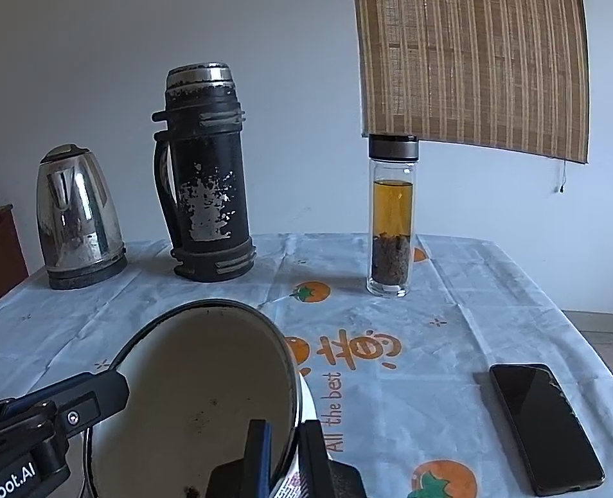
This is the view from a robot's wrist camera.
How far does point (140, 195) lie from the point of view of this shot?
roughly 1.97 m
Determine whether point (310, 364) is located at a distance greater than 0.2 m from the camera. Write 1 for yes and 0 for no.
1
between point (470, 337) and point (365, 107) which is further from camera
point (365, 107)
Estimate the camera's range to point (456, 129).
roughly 1.73 m
